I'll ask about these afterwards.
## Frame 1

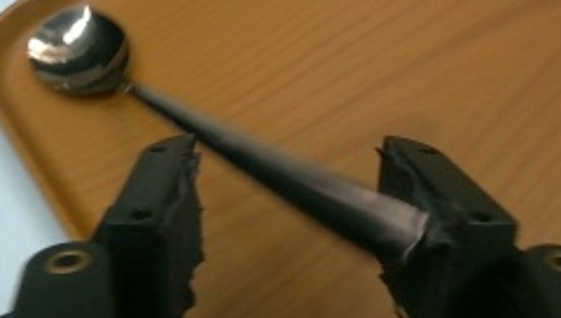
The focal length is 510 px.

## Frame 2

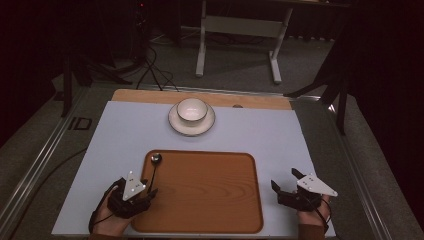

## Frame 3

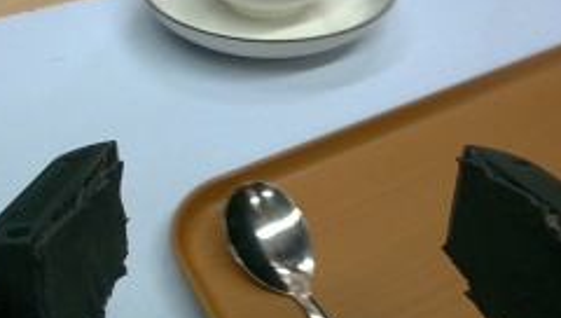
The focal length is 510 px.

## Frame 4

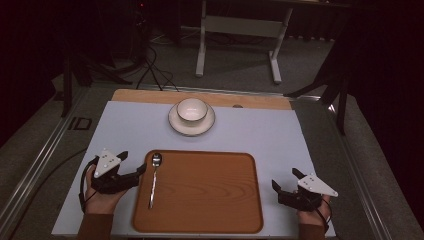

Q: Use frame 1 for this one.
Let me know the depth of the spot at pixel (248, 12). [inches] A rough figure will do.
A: 8
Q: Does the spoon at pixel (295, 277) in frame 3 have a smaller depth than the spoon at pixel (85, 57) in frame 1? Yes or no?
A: no
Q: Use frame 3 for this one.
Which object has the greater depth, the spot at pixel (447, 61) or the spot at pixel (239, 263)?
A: spot at pixel (447, 61)
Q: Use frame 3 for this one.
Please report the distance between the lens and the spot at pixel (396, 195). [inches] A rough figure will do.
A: 10
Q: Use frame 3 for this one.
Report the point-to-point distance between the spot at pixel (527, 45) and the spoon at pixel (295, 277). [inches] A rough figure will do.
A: 10
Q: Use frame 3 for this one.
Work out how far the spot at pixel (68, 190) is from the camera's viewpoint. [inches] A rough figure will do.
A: 3
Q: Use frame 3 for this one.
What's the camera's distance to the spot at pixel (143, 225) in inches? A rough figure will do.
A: 9
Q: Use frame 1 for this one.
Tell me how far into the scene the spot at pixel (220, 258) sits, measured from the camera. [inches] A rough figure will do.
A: 6
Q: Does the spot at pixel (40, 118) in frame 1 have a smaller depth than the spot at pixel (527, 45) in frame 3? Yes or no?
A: yes
